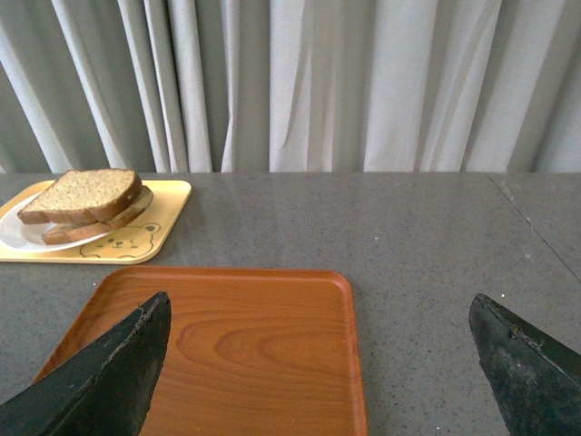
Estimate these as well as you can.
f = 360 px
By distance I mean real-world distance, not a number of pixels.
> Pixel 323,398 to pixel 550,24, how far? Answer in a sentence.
I'd say 24.1 inches.
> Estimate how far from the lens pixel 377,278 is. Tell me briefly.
18.0 inches.
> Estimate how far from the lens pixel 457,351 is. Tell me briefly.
About 14.4 inches.
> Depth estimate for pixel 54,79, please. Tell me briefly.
26.0 inches or so.
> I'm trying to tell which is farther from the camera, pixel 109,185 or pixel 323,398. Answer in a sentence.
I think pixel 109,185.
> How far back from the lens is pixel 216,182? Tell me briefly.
27.0 inches, roughly.
